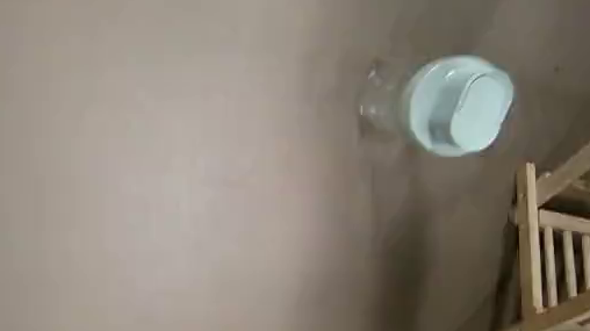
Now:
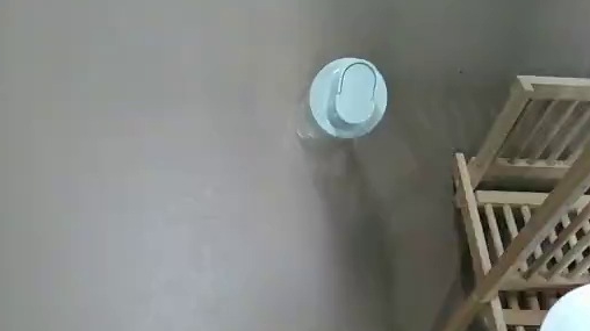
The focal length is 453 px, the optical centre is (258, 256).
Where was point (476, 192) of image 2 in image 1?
[540, 211]
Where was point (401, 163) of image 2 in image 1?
[463, 162]
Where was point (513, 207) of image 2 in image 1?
[575, 234]
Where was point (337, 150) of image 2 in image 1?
[394, 139]
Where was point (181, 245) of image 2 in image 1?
[204, 212]
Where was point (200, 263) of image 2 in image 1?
[221, 234]
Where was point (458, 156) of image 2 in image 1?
[528, 166]
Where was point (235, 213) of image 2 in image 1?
[269, 186]
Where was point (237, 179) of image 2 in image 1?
[278, 149]
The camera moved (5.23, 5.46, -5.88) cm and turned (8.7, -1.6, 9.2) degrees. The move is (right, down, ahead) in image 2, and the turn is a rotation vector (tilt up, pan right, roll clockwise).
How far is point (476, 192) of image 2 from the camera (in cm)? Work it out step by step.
Same point in image 1: (540, 211)
Lens distortion: small
Corrected for the turn = (540, 211) rotated by (-8.7, 1.6, -9.2) degrees = (549, 234)
Parallax in x = 549 - 476 = 73 px
Pixels from centre = 549 - 258 = 291 px
Depth = (focal length * move right - pixels from centre * move ahead) / parallax = (453 * 5.23 - 291 * (-5.88)) / 73 = (2369.19 - (-1711.08)) / 73 = 4080.27 / 73 = 55.9 cm
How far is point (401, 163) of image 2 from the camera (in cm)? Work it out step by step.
Same point in image 1: (463, 162)
Lens distortion: small
Corrected for the turn = (463, 162) rotated by (-8.7, 1.6, -9.2) degrees = (461, 199)
Parallax in x = 461 - 401 = 60 px
Pixels from centre = 461 - 258 = 203 px
Depth = (focal length * move right - pixels from centre * move ahead) / parallax = (453 * 5.23 - 203 * (-5.88)) / 60 = (2369.19 - (-1193.64)) / 60 = 3562.83 / 60 = 59.4 cm
